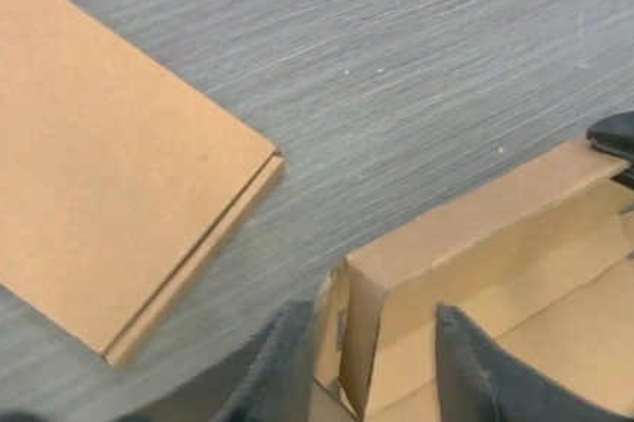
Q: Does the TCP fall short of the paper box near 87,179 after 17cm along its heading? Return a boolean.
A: false
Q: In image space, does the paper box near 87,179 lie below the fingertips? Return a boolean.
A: False.
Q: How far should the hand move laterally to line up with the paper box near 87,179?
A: 13.9cm left.
